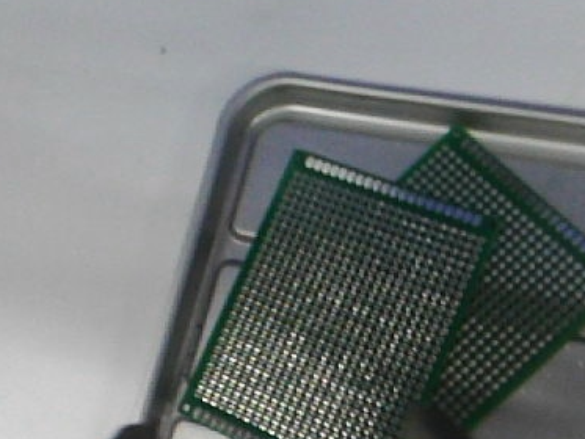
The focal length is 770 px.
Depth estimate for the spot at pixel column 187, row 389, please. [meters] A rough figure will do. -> Approx. 0.21 meters.
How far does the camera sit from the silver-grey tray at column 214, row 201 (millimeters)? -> Approx. 221 millimeters.
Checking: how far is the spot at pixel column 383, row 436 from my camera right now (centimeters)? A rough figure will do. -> Approx. 19 centimeters.
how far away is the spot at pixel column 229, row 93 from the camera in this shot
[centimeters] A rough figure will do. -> Approx. 24 centimeters.
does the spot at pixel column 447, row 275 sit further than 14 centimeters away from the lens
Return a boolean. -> True
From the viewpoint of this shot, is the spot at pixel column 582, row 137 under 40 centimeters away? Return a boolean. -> True
